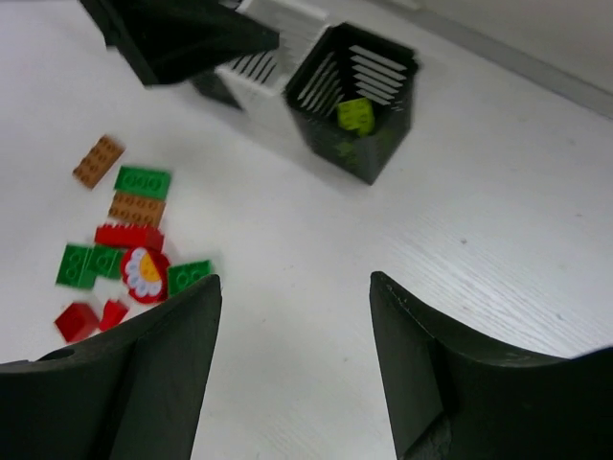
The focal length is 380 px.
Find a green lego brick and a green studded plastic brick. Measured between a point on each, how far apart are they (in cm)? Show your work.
Green lego brick: pixel (135, 181), depth ≈ 43.1 cm
Green studded plastic brick: pixel (73, 273), depth ≈ 41.3 cm
Difference in the image plane ≈ 12.0 cm
Depth difference = 43.1 − 41.3 = 1.8 cm
Total distance = √(difference in the image plane² + depth difference²) = √(12.0² + 1.8²) = 12.1 cm
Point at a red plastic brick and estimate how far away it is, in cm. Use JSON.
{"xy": [78, 323], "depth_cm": 39.5}
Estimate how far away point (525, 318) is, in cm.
32.4
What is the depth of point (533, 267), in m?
0.332
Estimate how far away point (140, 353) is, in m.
0.078
